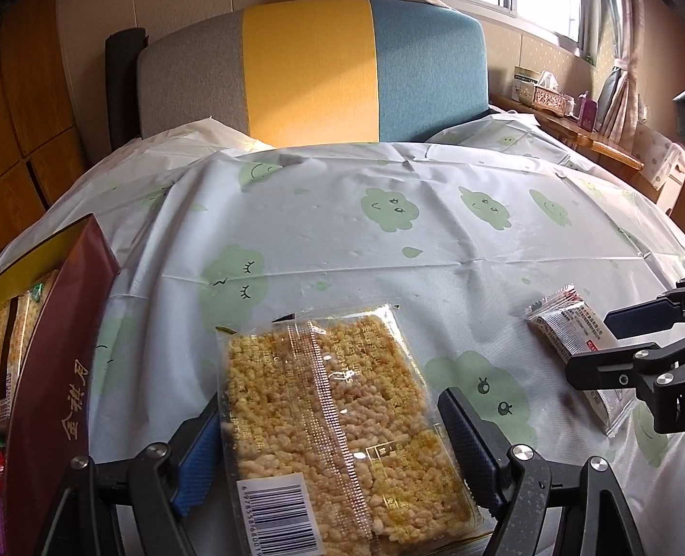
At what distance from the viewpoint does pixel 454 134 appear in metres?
0.764

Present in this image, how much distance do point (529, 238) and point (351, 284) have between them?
0.531 ft

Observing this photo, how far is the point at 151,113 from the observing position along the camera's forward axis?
69.3 centimetres

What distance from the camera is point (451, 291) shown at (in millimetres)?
163

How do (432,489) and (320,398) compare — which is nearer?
(432,489)

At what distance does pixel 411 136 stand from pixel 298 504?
0.931m

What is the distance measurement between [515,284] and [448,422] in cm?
11.8

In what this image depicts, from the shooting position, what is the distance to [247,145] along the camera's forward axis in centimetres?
67.7

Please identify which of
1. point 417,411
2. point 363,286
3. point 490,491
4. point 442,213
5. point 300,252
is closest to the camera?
point 490,491

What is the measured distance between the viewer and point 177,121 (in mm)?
723

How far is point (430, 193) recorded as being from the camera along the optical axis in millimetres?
251

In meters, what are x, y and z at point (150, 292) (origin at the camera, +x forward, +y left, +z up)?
(0.162, 0.123, -0.006)

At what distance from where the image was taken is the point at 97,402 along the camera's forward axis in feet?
0.352

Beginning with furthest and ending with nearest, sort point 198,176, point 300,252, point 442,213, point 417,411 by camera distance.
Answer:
point 198,176 > point 442,213 > point 300,252 > point 417,411

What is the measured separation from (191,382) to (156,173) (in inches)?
14.84

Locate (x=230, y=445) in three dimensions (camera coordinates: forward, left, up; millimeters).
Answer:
(79, 36, -53)

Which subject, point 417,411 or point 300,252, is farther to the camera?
point 300,252

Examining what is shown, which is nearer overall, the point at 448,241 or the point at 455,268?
the point at 455,268

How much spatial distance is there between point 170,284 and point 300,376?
11.3 centimetres

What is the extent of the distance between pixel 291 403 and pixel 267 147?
0.774 meters

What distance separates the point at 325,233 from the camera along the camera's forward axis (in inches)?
7.96

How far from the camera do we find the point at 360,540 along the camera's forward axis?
58mm

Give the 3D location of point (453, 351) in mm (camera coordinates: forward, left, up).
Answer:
(133, -54, -35)
